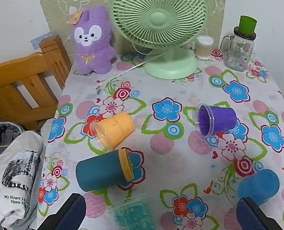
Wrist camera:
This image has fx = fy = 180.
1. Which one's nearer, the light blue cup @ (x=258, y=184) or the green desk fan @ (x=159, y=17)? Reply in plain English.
Of the green desk fan @ (x=159, y=17) and the light blue cup @ (x=258, y=184), the one nearer the lens is the light blue cup.
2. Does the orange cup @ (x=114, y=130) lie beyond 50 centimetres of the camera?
no
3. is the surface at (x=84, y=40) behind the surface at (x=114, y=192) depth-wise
yes
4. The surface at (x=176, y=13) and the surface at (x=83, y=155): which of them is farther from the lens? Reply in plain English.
Between the surface at (x=83, y=155) and the surface at (x=176, y=13), the one that lies farther from the camera is the surface at (x=83, y=155).
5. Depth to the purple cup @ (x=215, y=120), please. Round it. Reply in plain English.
From the viewpoint of this photo, the purple cup @ (x=215, y=120) is 35 centimetres away.
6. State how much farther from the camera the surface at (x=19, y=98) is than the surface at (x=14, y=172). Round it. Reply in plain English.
The depth gap between the surface at (x=14, y=172) and the farther surface at (x=19, y=98) is 24 centimetres.
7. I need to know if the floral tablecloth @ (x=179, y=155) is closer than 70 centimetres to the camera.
yes
